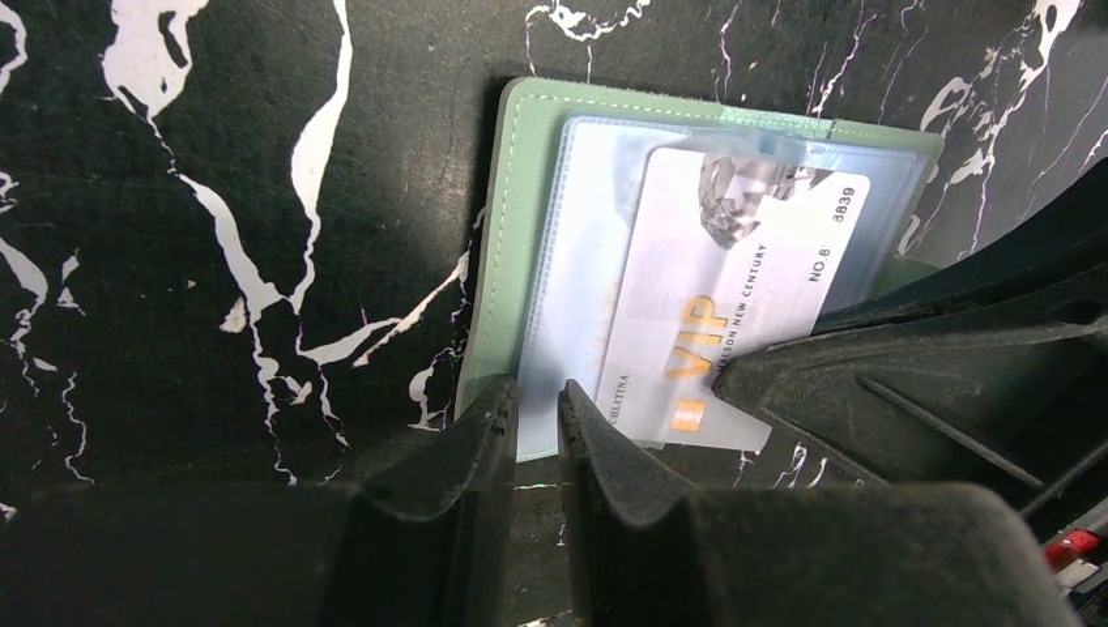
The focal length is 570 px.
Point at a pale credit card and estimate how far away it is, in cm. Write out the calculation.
Location: (744, 222)
Edges: (623, 280), (813, 322)
Size in the image = √((813 − 623)² + (322 − 280)²) = 195 px
Real size ≈ 5.4 cm
Distance from the camera = focal length × real size / size in the image = 570 × 5.4 / 195 = 15.8 cm
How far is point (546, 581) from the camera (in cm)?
20.7
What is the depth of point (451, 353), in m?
0.140
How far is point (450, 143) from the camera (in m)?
0.116
